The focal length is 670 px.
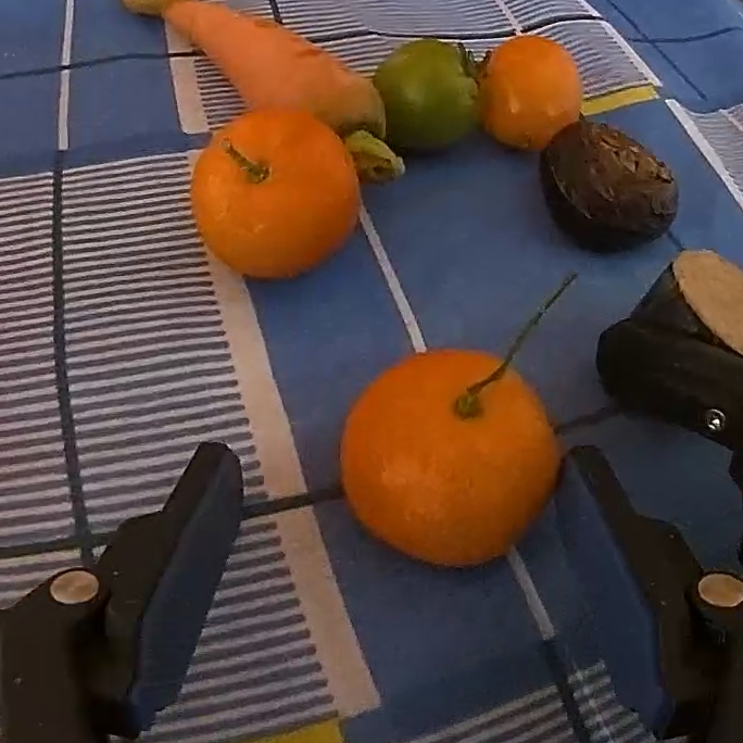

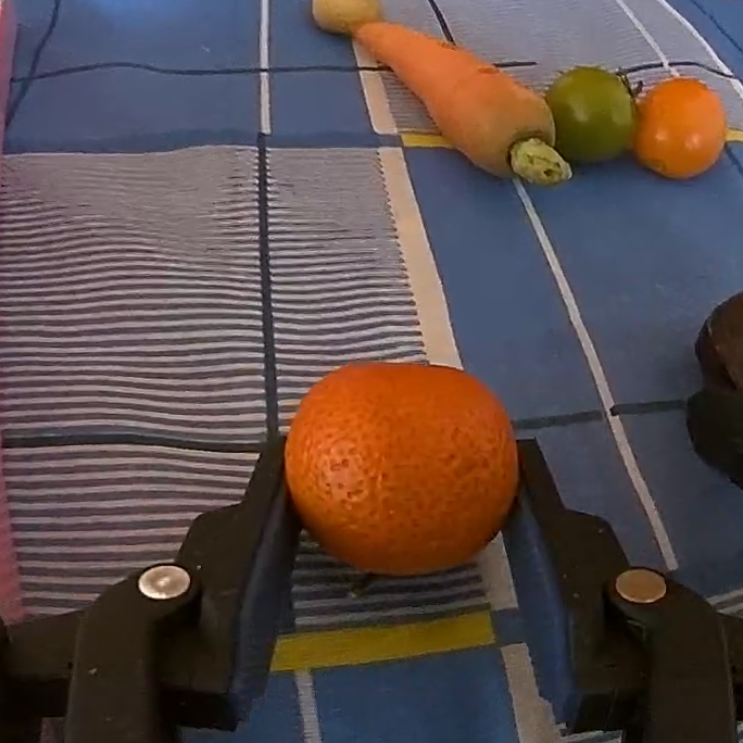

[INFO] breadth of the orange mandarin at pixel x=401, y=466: 37 millimetres
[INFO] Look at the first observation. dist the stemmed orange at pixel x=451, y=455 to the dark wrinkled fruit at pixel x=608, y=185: 99 millimetres
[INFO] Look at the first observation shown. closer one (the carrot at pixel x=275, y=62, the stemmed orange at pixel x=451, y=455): The stemmed orange
